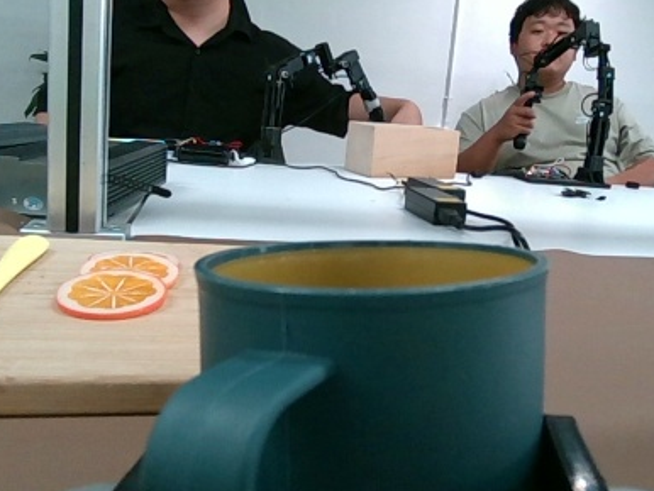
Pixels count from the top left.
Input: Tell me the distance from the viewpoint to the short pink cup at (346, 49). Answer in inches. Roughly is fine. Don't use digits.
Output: Can't see any short pink cup
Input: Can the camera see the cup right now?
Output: Yes
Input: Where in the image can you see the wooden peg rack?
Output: No wooden peg rack visible
